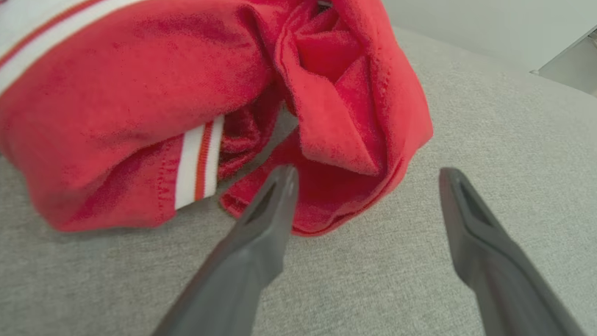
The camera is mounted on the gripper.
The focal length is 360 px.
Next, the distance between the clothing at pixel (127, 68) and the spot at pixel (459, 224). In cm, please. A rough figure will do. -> roughly 11 centimeters
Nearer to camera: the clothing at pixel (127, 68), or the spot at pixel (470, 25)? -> The clothing at pixel (127, 68) sits closer.
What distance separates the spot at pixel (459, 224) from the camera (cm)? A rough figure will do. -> About 8 centimeters from the camera.
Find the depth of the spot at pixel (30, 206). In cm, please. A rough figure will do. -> Estimated at 16 centimeters.
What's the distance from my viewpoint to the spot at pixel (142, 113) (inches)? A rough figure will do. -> It's 5 inches away.
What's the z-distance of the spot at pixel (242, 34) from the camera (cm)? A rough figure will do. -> 13 centimeters.
